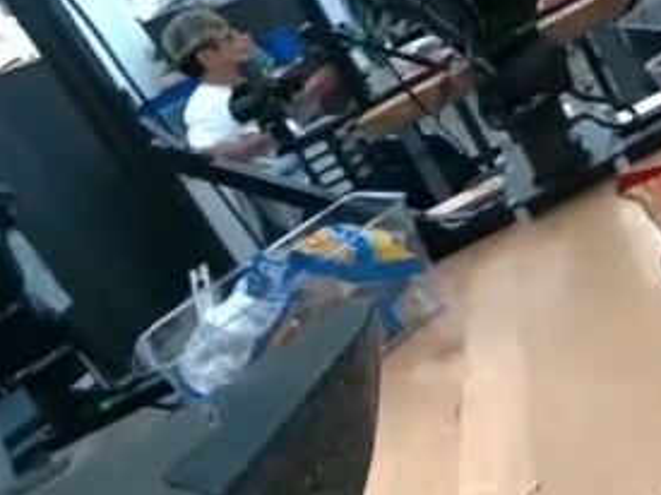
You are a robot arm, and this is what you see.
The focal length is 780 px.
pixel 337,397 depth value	0.084 metres
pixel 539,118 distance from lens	0.718 metres
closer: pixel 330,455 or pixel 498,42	pixel 330,455
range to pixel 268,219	0.847 metres
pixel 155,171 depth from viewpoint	0.812 metres
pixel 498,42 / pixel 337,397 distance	0.625 metres
